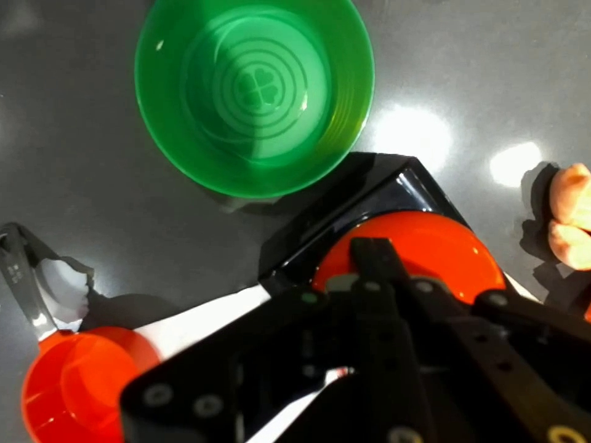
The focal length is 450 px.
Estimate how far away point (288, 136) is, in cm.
27.6
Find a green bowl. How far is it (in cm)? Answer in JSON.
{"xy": [255, 68], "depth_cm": 26.7}
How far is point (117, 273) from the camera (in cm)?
29.3
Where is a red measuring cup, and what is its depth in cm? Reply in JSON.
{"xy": [88, 362], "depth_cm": 28.7}
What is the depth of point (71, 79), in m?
0.270
